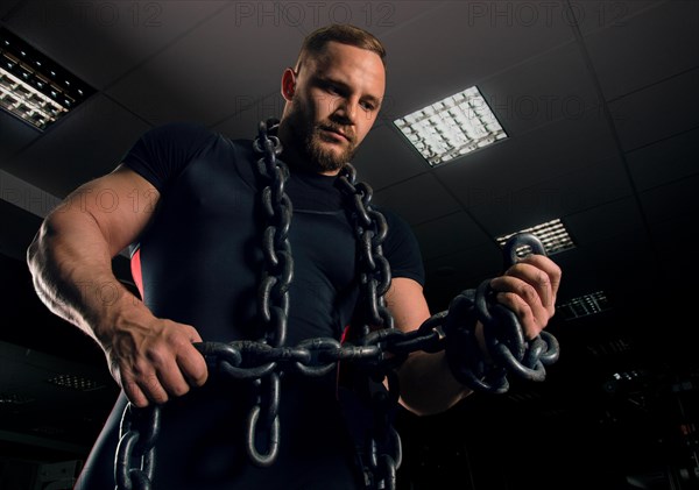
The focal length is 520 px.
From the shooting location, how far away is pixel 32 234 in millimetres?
3889

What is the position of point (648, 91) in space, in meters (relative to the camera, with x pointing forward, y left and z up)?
(3.15, -1.80, 0.92)

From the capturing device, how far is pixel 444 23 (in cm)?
263

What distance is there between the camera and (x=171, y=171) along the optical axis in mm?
937

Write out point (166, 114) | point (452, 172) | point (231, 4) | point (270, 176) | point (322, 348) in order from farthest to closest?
point (452, 172)
point (166, 114)
point (231, 4)
point (270, 176)
point (322, 348)

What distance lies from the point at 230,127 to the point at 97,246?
8.82 feet

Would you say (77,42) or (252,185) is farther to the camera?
(77,42)

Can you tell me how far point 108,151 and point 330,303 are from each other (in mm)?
3055

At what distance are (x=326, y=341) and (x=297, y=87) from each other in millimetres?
721

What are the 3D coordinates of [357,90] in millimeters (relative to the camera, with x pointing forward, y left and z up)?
(1139, -16, 337)

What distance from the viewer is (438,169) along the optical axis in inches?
148

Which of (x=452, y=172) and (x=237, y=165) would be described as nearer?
(x=237, y=165)

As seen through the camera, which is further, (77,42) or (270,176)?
(77,42)

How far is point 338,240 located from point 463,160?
2.89 metres

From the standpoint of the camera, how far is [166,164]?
0.93 meters

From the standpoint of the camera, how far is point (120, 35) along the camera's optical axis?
2.66m

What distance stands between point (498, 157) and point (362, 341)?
10.5ft

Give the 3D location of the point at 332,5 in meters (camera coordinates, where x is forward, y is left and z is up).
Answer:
(2.55, 0.08, 1.17)

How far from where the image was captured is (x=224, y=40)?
2.69 meters

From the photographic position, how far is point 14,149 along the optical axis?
346cm

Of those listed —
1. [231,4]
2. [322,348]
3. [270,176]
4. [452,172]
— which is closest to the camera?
[322,348]

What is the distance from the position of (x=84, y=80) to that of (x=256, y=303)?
2.70 m

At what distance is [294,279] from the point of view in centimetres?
88
